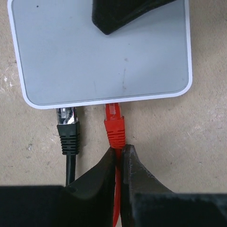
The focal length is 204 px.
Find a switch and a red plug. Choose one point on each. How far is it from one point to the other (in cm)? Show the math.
Switch: at (85, 61), depth ≈ 11.8 cm
Red plug: at (114, 124), depth ≈ 13.1 cm
Gap across the image ≈ 4.0 cm
Depth gap = 13.1 - 11.8 = 1.3 cm
Straight-line distance = √(gap across the image² + depth gap²) = √(4.0² + 1.3²) = 4.2 cm
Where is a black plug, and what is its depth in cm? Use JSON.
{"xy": [68, 130], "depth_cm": 13.7}
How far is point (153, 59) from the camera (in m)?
0.118
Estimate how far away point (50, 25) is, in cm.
11.4
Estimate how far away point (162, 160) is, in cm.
15.4
